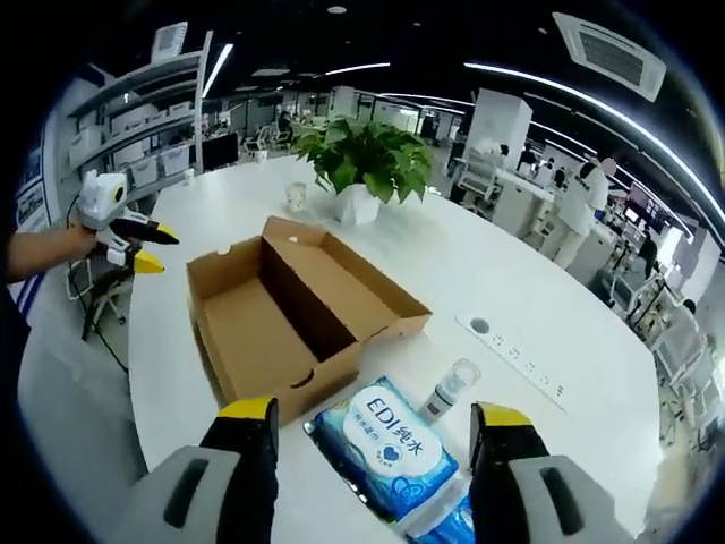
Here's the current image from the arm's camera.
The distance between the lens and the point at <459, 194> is 3.23 metres.
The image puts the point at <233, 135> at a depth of 1.83 metres.
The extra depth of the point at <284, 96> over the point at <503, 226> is 1.71 metres.
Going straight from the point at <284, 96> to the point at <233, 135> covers 4.40 metres.
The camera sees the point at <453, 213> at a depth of 0.88 metres.
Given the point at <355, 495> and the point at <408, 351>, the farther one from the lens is the point at <408, 351>.
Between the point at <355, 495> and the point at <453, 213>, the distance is 0.94 metres.
